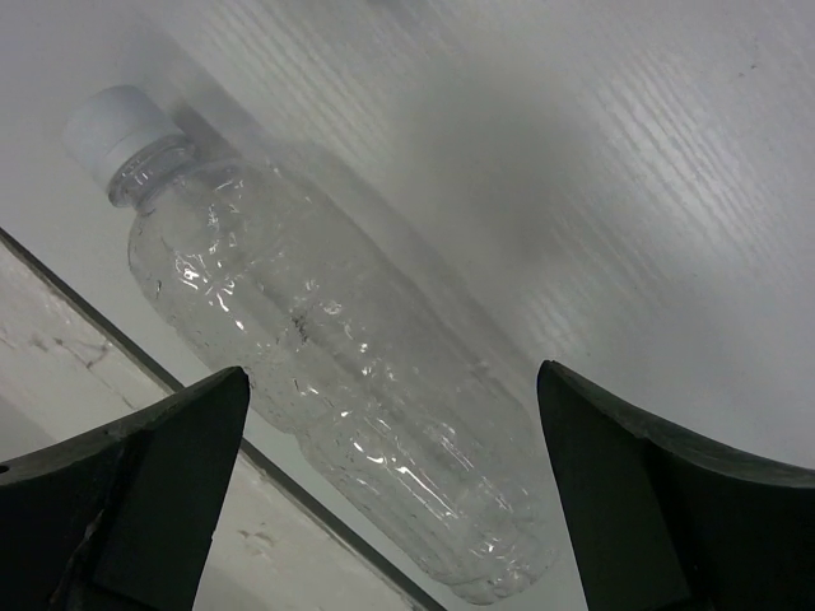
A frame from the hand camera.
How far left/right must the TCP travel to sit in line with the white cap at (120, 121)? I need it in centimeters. Left: 7.7 centimeters
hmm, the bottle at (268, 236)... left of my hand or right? Left
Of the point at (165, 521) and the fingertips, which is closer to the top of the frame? The fingertips
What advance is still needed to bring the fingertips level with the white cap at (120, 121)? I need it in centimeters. 5.1 centimeters
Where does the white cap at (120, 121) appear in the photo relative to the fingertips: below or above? Above
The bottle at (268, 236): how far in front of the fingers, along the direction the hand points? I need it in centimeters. 5.0 centimeters
